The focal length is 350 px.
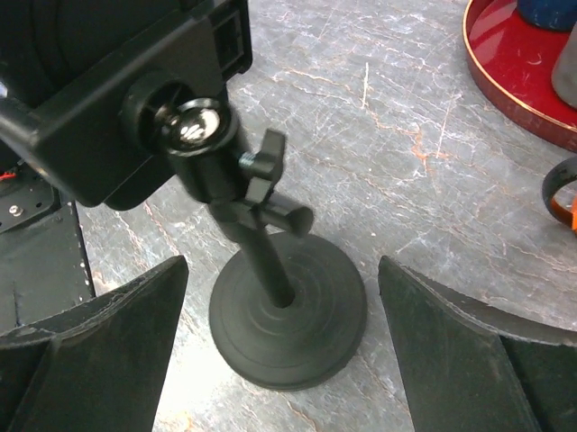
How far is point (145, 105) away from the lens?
103 mm

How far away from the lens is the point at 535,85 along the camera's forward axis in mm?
316

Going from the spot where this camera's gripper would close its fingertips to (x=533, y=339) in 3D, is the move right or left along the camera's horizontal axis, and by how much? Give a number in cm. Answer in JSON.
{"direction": "right", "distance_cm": 4.7}

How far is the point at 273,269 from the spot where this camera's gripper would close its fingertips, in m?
0.04

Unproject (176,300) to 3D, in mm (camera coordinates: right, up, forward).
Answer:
(-43, -32, 137)

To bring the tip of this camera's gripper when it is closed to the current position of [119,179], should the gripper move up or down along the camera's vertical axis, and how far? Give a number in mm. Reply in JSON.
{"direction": "up", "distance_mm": 33}

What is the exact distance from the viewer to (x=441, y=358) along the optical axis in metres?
0.09

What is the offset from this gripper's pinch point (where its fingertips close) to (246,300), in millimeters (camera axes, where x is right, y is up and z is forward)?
(-26, -38, 99)

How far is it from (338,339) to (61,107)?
19.7 centimetres

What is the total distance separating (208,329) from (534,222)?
0.25 m

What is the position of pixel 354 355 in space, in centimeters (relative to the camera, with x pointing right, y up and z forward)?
(4.5, -9.2, 23.2)

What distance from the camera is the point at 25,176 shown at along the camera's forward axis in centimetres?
35.9

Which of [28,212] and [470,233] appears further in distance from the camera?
[28,212]

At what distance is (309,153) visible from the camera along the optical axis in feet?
1.07

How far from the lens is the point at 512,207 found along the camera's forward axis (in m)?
0.27

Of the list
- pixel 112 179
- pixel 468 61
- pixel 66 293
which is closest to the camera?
pixel 112 179

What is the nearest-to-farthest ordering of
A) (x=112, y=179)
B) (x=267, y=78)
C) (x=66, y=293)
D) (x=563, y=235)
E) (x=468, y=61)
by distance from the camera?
(x=112, y=179) → (x=563, y=235) → (x=66, y=293) → (x=468, y=61) → (x=267, y=78)

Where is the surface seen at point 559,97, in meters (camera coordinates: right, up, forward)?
(0.235, 0.103, 0.301)

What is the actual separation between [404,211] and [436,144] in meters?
0.07

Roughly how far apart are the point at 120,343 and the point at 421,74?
0.36m

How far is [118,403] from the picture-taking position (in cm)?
9.0

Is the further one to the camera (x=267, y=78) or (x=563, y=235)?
(x=267, y=78)

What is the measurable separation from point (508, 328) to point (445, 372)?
22mm

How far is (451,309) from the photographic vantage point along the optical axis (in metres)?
0.09

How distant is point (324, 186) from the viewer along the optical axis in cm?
30.4

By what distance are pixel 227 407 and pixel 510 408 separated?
20.3 centimetres

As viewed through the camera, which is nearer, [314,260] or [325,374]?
[325,374]
